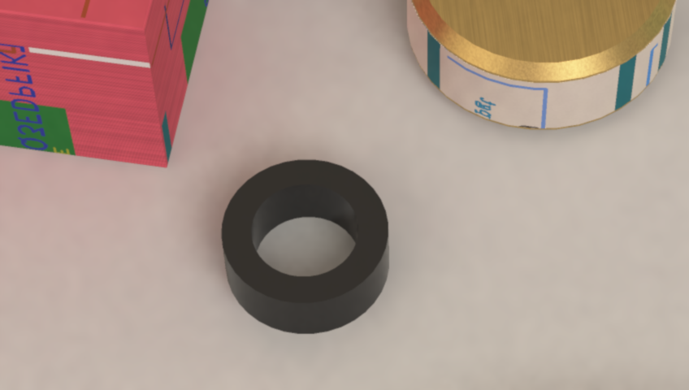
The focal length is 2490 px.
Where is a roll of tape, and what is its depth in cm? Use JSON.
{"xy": [296, 200], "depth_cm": 75.7}
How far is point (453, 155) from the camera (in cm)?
77.7
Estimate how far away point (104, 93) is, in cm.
74.5
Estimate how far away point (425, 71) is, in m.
0.787
